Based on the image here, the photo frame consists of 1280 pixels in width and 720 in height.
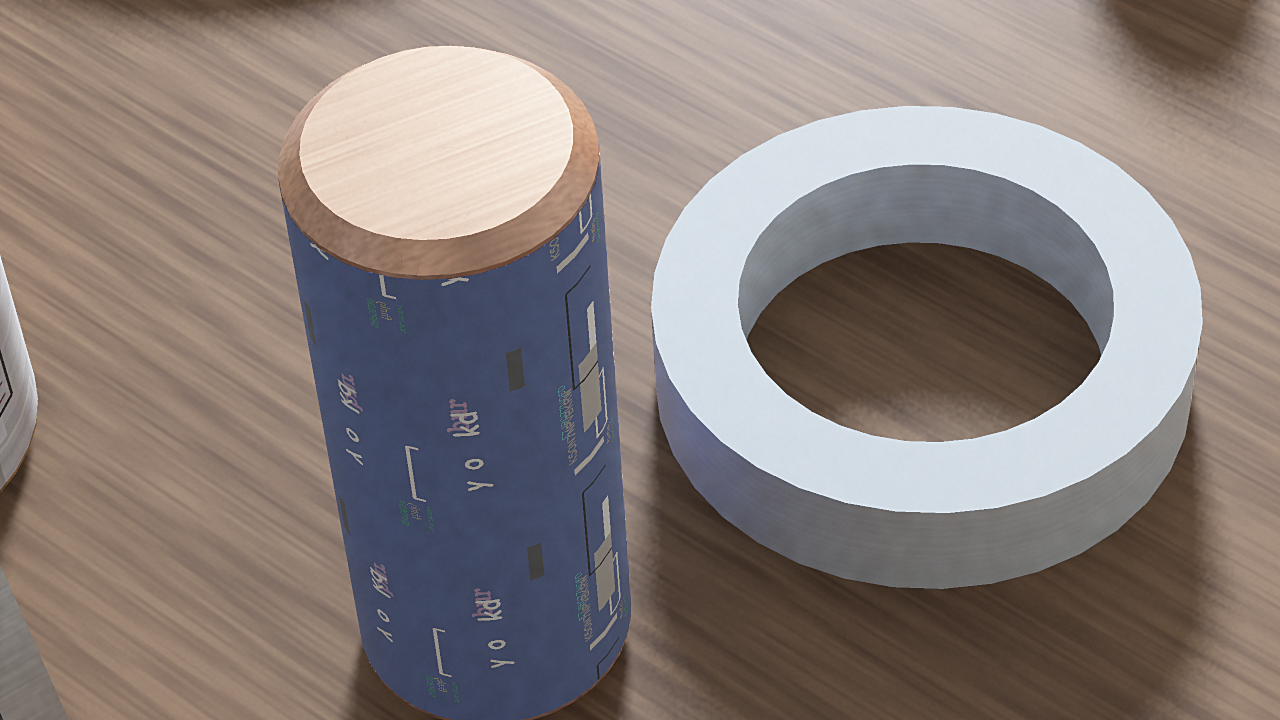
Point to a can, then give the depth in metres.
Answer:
(465, 375), 0.516 metres

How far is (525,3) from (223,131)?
78 mm

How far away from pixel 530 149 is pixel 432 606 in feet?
0.324

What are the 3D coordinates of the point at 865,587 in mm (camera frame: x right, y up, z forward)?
(44, -45, 615)

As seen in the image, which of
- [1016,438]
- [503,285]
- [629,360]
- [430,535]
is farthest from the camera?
[629,360]

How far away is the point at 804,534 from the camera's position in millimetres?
612

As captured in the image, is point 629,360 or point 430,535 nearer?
point 430,535

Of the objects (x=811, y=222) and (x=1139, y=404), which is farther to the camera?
(x=811, y=222)

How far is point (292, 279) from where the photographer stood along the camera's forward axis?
2.217 ft

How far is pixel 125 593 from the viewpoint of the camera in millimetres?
621

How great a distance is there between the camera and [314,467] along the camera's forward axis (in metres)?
0.641

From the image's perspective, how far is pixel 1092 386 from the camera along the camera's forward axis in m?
0.615

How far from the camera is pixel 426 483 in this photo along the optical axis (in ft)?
1.764

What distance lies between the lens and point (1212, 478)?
629 mm

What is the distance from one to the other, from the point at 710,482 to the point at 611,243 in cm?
7.6

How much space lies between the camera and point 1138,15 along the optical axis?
72.0 cm

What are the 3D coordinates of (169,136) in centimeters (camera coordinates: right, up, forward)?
(-10.6, 5.1, 70.6)

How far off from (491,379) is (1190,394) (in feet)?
0.568
